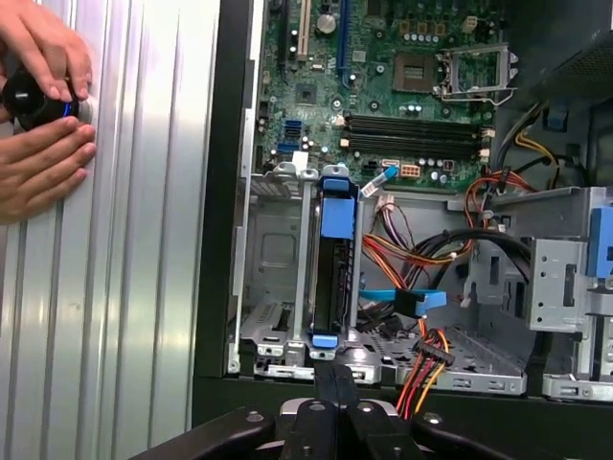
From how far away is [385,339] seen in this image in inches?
12.89

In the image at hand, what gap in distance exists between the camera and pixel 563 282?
0.811 ft

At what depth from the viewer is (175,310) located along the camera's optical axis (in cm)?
41.4

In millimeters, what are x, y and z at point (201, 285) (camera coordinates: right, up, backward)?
(-66, -31, -237)

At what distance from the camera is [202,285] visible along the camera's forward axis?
23.7cm

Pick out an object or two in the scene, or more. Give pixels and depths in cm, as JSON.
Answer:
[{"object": "disk", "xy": [329, 277], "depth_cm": 25.8}]

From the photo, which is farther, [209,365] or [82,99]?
[82,99]

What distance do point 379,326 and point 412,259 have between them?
0.069 meters

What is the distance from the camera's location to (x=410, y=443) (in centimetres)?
9.0

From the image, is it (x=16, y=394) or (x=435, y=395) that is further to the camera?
(x=16, y=394)

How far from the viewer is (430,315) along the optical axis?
40.5 cm

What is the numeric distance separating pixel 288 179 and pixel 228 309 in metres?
0.103

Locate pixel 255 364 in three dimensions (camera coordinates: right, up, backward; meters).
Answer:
(-0.033, -0.084, -0.245)

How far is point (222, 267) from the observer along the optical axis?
23.8 cm

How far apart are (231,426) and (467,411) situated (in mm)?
196

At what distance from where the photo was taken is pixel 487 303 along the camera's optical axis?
35.1 centimetres

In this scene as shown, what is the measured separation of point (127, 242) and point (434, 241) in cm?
32.2

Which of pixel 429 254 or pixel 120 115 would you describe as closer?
pixel 429 254
